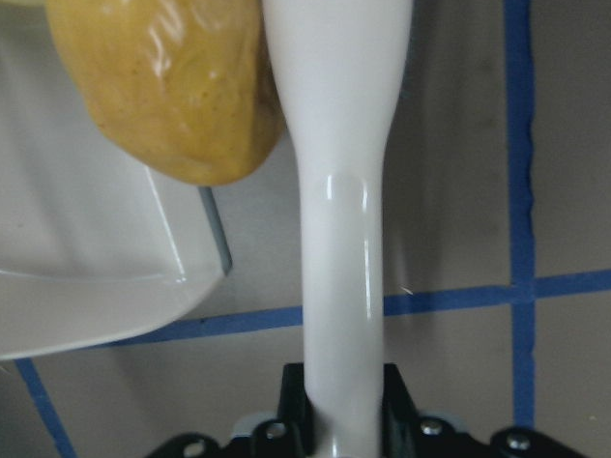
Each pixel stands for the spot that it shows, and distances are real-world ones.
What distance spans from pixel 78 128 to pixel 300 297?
112 mm

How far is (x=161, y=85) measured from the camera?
0.380ft

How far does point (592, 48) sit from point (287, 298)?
148mm

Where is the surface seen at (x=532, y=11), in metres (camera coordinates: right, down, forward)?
(0.076, -0.073, 0.150)

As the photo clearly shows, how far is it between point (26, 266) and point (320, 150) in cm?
15.2

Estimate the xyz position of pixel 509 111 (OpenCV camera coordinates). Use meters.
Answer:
(0.074, -0.043, 0.163)

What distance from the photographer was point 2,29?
159 mm

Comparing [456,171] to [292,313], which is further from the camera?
[292,313]

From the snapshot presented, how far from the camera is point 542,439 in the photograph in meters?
0.10

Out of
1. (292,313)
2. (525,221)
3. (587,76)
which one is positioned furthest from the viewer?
(292,313)

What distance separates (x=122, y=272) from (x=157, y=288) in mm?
16

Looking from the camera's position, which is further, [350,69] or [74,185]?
[74,185]

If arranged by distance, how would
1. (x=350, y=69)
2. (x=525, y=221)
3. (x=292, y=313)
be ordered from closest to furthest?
(x=350, y=69), (x=525, y=221), (x=292, y=313)

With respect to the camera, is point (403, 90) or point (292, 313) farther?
point (292, 313)

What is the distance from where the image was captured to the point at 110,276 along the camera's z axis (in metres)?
0.20

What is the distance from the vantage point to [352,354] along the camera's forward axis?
122 mm

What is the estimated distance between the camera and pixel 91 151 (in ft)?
0.58

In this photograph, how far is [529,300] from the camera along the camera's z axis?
0.625 ft

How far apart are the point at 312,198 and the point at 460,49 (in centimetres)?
8.2

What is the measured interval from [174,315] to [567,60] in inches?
7.26

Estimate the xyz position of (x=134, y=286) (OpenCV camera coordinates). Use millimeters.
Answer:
(-76, 26, 199)

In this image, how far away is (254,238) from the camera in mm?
190

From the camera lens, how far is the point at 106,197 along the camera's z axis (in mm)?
184
